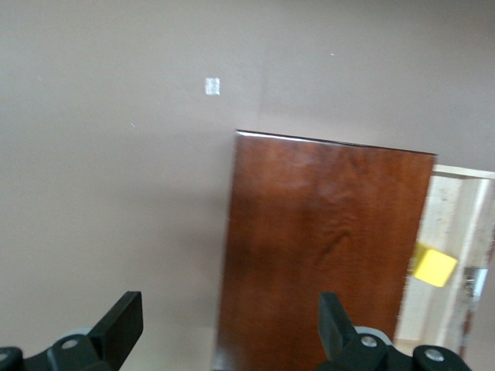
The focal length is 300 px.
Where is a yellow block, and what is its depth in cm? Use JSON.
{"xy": [434, 267], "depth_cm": 44.6}
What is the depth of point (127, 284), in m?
0.626
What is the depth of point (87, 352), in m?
0.102
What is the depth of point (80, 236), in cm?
60.5
